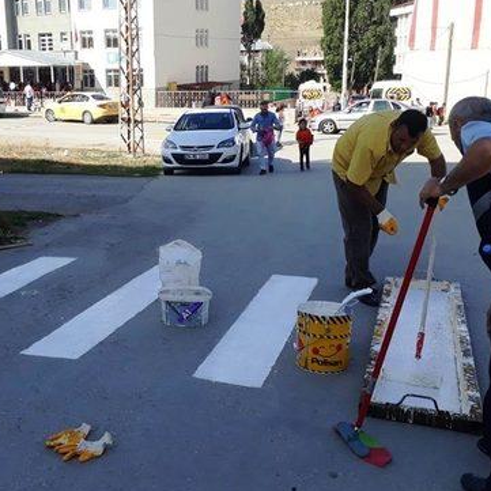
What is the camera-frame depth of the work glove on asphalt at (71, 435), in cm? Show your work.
Edge pixels: (45, 447), (92, 427)
Actual size across the line of sight ≈ 28.6 cm
Apparent size = √((92 − 45)² + (447 − 427)²) = 51 px
Focal length ≈ 650 px
Depth = focal length × actual size ÷ apparent size = 650 × 28.6 ÷ 51 = 364.5 cm
